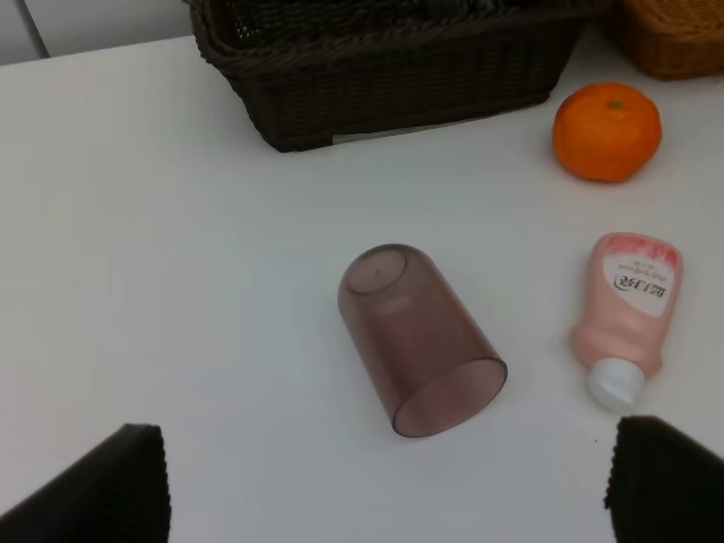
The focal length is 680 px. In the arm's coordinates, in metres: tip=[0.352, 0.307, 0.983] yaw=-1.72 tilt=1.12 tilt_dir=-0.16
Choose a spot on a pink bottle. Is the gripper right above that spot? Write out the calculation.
Pink bottle: at (637, 270)
Spot straight below the gripper: below the picture
Error right in the picture ~ 0.149 m
Error up in the picture ~ 0.187 m
Picture right, in the arm's axes = (cos(yaw), sin(yaw)) = (cos(-1.72), sin(-1.72)) = (-0.149, -0.989)
Picture up, in the arm's axes = (-sin(yaw), cos(yaw)) = (0.989, -0.149)
Move = error right * picture right + error up * picture up = 0.149 * (-0.149, -0.989) + 0.187 * (0.989, -0.149) = (0.163, -0.175) m
New position = tip + move = (0.352, 0.307) + (0.163, -0.175) = (0.515, 0.132) m
Distance to move = sqrt(0.163**2 + (-0.175)**2) = 0.239 m
Lined up (within 0.02 m)? 0.239 >= 0.02, so no
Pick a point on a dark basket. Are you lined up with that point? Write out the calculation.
Dark basket: at (320, 70)
Spot straight below the gripper: below the picture
Error right in the picture ~ -0.028 m
Error up in the picture ~ 0.326 m
Picture right, in the arm's axes = (cos(yaw), sin(yaw)) = (cos(-1.72), sin(-1.72)) = (-0.149, -0.989)
Picture up, in the arm's axes = (-sin(yaw), cos(yaw)) = (0.989, -0.149)
Move = error right * picture right + error up * picture up = -0.028 * (-0.149, -0.989) + 0.326 * (0.989, -0.149) = (0.327, -0.021) m
New position = tip + move = (0.352, 0.307) + (0.327, -0.021) = (0.679, 0.286) m
Distance to move = sqrt(0.327**2 + (-0.021)**2) = 0.328 m
Lined up (within 0.02 m)? 0.328 >= 0.02, so no
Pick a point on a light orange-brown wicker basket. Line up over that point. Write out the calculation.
Light orange-brown wicker basket: at (672, 39)
Spot straight below the gripper: below the picture
Error right in the picture ~ 0.209 m
Error up in the picture ~ 0.370 m
Picture right, in the arm's axes = (cos(yaw), sin(yaw)) = (cos(-1.72), sin(-1.72)) = (-0.149, -0.989)
Picture up, in the arm's axes = (-sin(yaw), cos(yaw)) = (0.989, -0.149)
Move = error right * picture right + error up * picture up = 0.209 * (-0.149, -0.989) + 0.370 * (0.989, -0.149) = (0.335, -0.262) m
New position = tip + move = (0.352, 0.307) + (0.335, -0.262) = (0.687, 0.045) m
Distance to move = sqrt(0.335**2 + (-0.262)**2) = 0.425 m
Lined up to begin with (within 0.02 m)? 0.425 >= 0.02, so no
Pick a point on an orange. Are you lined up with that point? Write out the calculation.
Orange: at (606, 129)
Spot straight below the gripper: below the picture
Error right in the picture ~ 0.155 m
Error up in the picture ~ 0.297 m
Picture right, in the arm's axes = (cos(yaw), sin(yaw)) = (cos(-1.72), sin(-1.72)) = (-0.149, -0.989)
Picture up, in the arm's axes = (-sin(yaw), cos(yaw)) = (0.989, -0.149)
Move = error right * picture right + error up * picture up = 0.155 * (-0.149, -0.989) + 0.297 * (0.989, -0.149) = (0.271, -0.198) m
New position = tip + move = (0.352, 0.307) + (0.271, -0.198) = (0.623, 0.109) m
Distance to move = sqrt(0.271**2 + (-0.198)**2) = 0.336 m
Lined up (within 0.02 m)? 0.336 >= 0.02, so no
